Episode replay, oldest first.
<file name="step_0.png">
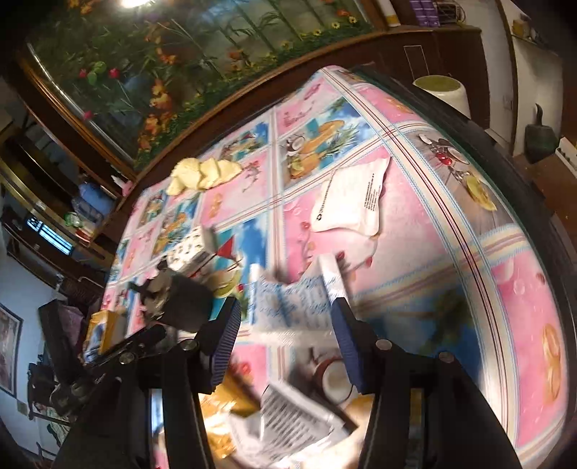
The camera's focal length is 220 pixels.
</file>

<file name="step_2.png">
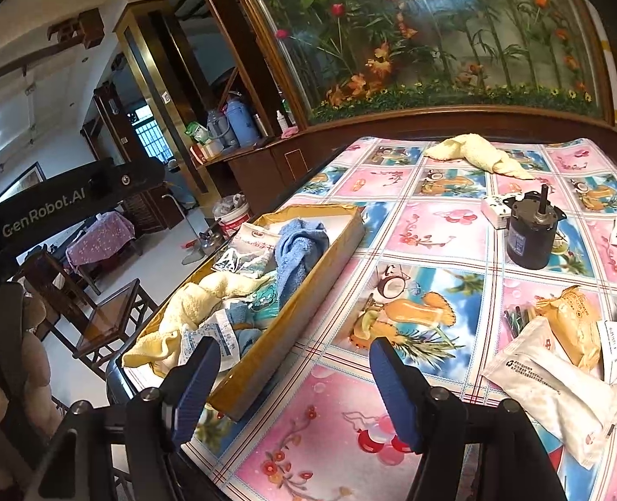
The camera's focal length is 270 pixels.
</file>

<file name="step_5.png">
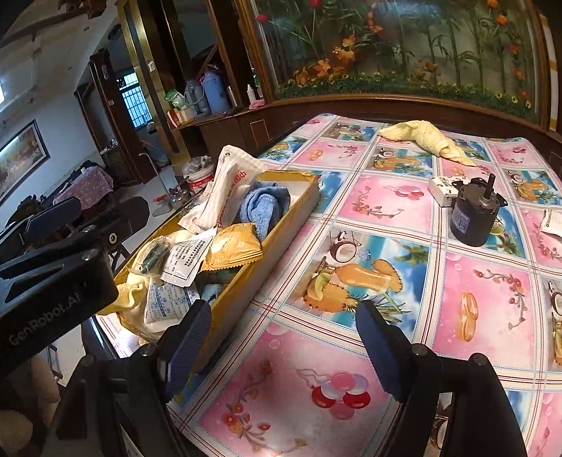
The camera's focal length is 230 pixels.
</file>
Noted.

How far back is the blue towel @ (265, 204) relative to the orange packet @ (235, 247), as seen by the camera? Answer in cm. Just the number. 5.3
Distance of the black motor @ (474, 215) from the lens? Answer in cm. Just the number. 18.8
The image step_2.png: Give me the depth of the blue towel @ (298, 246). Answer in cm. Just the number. 28.7
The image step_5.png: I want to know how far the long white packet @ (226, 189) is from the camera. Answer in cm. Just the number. 27.6
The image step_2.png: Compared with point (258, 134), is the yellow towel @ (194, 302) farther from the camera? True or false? false
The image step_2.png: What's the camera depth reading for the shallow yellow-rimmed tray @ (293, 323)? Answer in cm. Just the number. 23.9
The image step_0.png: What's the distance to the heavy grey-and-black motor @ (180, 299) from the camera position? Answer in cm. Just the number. 18.7
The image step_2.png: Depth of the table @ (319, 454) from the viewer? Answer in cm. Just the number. 15.3
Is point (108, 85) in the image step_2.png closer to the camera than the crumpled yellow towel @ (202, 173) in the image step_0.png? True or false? false
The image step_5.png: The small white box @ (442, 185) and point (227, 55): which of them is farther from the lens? point (227, 55)
